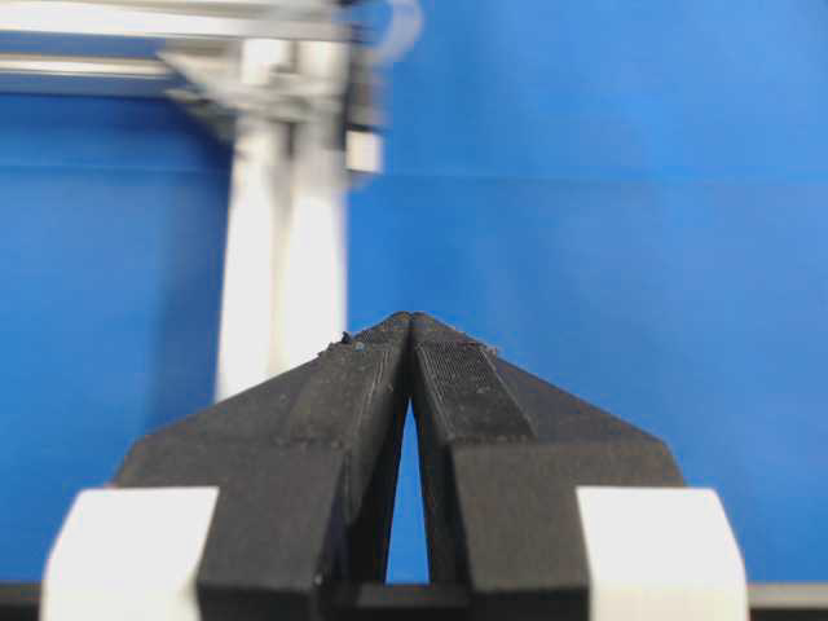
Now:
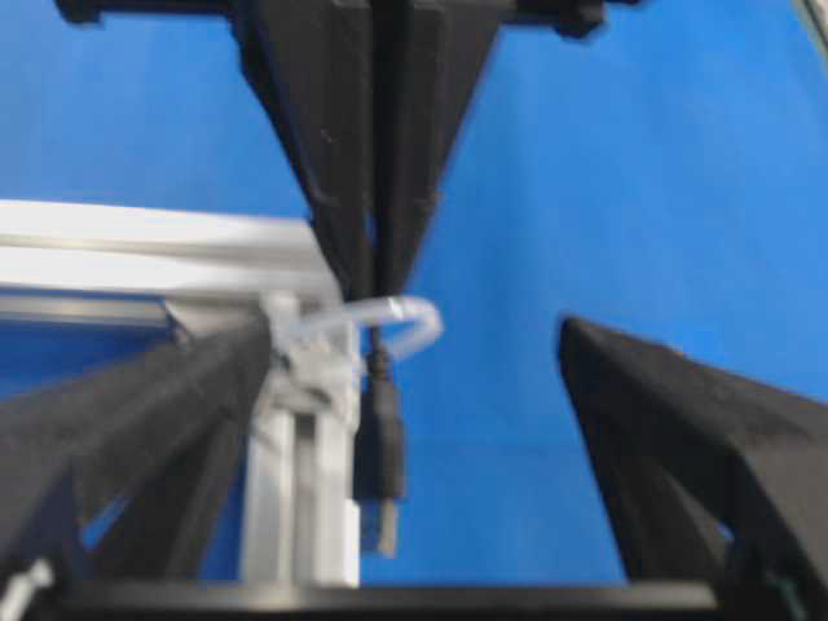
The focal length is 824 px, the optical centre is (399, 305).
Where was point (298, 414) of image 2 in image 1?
[284, 129]
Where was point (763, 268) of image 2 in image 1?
[710, 50]
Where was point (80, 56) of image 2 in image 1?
out of view
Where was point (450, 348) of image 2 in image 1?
[423, 107]
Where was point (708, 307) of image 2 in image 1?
[659, 78]
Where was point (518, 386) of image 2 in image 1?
[486, 135]
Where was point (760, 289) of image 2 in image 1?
[707, 65]
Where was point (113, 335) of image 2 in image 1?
[112, 98]
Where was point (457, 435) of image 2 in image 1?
[431, 171]
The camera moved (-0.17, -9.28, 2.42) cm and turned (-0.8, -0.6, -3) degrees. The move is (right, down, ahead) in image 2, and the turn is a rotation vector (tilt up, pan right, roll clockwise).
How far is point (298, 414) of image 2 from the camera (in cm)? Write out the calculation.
Same point in image 1: (284, 129)
Lens distortion: small
Without the rotation = (284, 129) rotated by (0.8, 0.6, 3) degrees = (302, 112)
Shift in y = 112 − 414 = -302 px
Pixels from centre = 112 − 305 = -193 px
Depth = (focal length × move down − pixels from centre × move ahead) / shift = (824 × (-9.28) − (-193) × 2.42) / (-302) = (-7646.72 − (-467.06)) / (-302) = -7179.66 / (-302) = 23.8 cm
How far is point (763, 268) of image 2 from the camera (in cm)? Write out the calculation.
Same point in image 1: (710, 50)
Lens distortion: small
Without the rotation = (710, 50) rotated by (0.8, 0.6, 3) degrees = (735, 53)
Shift in y = 53 − 268 = -215 px
Pixels from centre = 53 − 305 = -252 px
Depth = (focal length × move down − pixels from centre × move ahead) / shift = (824 × (-9.28) − (-252) × 2.42) / (-215) = (-7646.72 − (-609.84)) / (-215) = -7036.88 / (-215) = 32.7 cm
